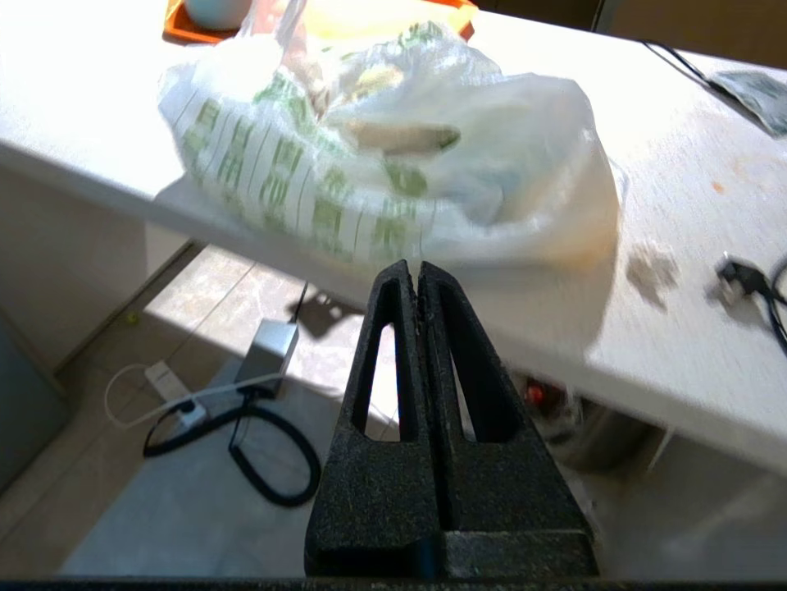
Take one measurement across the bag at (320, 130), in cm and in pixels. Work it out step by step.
Physical size ≈ 35.7 cm
Opposite edges: (159, 102), (613, 182)
Size in the image = √((613 - 159)² + (182 - 102)²) = 461 px
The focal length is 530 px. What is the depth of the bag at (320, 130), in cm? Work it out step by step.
Distance from the camera = focal length · physical size / size in the image = 530 · 35.7 / 461 = 41.0 cm
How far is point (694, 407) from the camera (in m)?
0.376
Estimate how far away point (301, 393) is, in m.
1.295
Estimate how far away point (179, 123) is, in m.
0.428
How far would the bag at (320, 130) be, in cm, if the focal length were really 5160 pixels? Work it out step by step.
Distance from the camera = focal length · physical size / size in the image = 5160 · 35.7 / 461 = 399.6 cm
